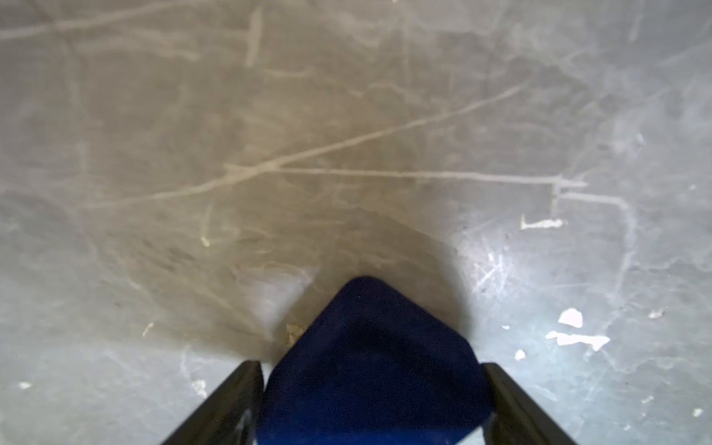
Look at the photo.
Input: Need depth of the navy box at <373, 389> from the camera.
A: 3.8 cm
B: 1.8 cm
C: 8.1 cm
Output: C: 8.1 cm
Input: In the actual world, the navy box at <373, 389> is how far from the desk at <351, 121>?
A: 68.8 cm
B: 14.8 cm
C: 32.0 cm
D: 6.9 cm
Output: D: 6.9 cm
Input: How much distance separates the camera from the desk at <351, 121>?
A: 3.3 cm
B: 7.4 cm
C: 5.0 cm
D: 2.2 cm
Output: B: 7.4 cm
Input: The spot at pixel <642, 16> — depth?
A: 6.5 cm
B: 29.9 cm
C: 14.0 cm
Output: A: 6.5 cm
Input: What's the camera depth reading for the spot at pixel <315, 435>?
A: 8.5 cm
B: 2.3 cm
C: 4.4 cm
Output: A: 8.5 cm
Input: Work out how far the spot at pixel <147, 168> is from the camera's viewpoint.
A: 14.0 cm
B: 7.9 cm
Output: B: 7.9 cm
